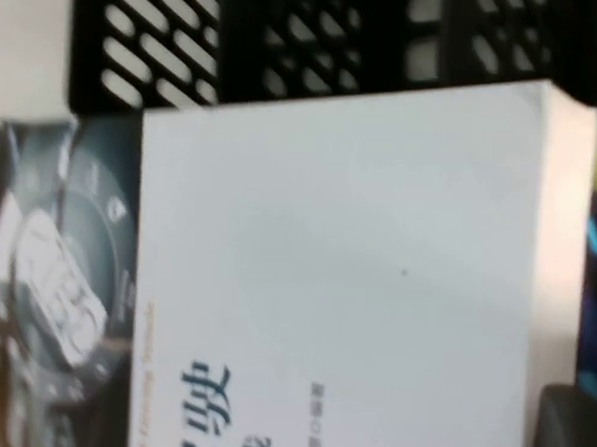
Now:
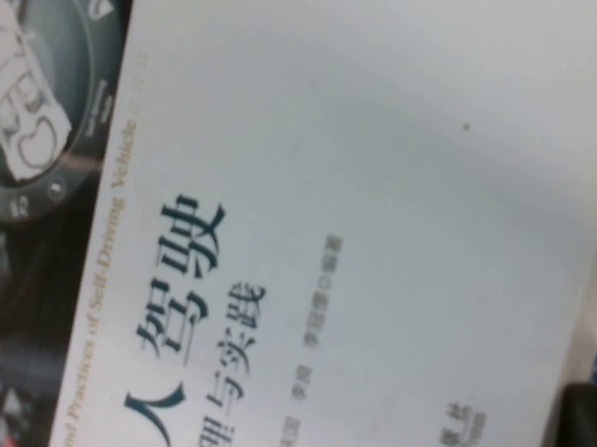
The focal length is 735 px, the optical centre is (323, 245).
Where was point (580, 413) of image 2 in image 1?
on the gripper
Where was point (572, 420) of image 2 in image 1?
on the gripper
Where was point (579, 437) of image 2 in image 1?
on the gripper
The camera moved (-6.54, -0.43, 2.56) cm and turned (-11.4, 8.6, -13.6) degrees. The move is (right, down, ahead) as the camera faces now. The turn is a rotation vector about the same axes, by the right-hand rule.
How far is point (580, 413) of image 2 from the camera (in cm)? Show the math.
Match in image 1: it moves with the camera, so can't triangulate
Depth ≈ 10.5 cm
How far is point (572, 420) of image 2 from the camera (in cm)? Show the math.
Match in image 1: it moves with the camera, so can't triangulate
Depth ≈ 10.6 cm
